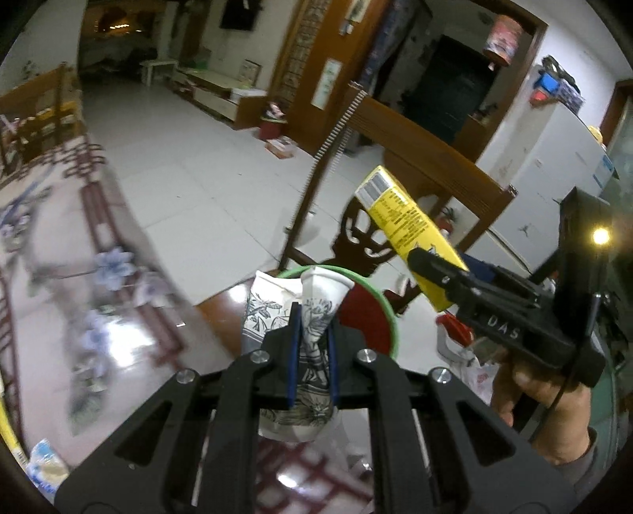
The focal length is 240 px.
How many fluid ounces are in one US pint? One US pint contains 16 US fluid ounces.
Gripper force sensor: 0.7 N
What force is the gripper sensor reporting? It reports 0.7 N.
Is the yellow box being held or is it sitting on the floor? The yellow box is being held up in another gripper.
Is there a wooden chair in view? Yes, there is.
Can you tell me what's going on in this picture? A gripper's jaws hold a white patterned item beside a dining table while a person's hand works a second gripper holding a yellow box, in a home with a tiled floor.
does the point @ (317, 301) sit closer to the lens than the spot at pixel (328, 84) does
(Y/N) Y
